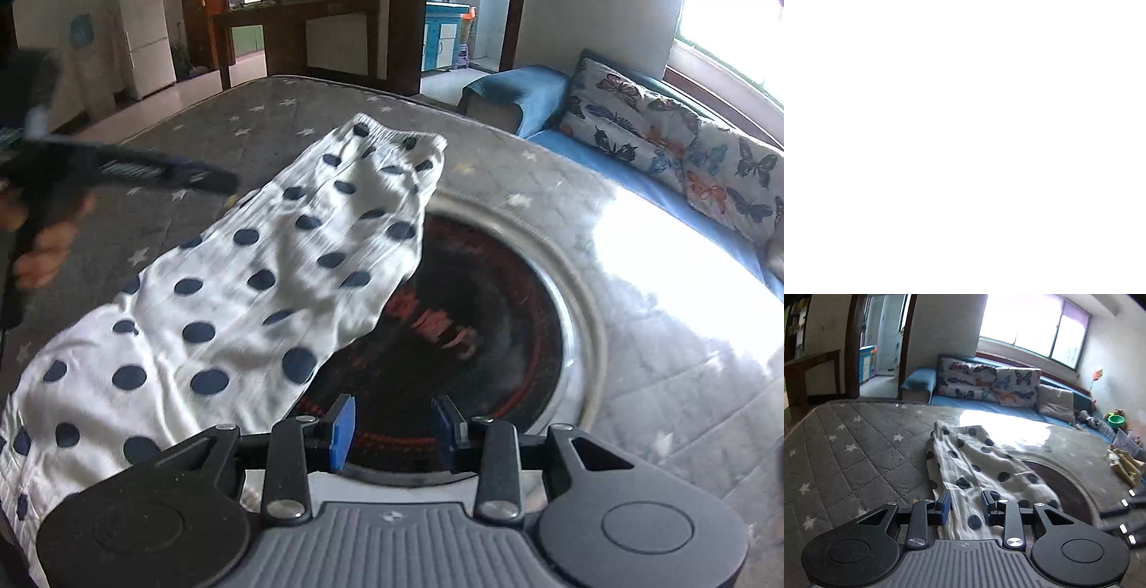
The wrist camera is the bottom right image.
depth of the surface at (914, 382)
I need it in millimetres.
Around 1215 millimetres.
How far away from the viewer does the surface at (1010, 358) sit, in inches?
Around 97.9 inches.
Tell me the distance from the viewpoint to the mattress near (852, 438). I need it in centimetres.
Around 34.0 centimetres.
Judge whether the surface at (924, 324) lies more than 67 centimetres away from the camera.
Yes.
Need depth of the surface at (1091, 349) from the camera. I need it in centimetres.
Around 215.4 centimetres.
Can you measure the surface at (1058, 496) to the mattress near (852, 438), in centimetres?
Around 49.5 centimetres.
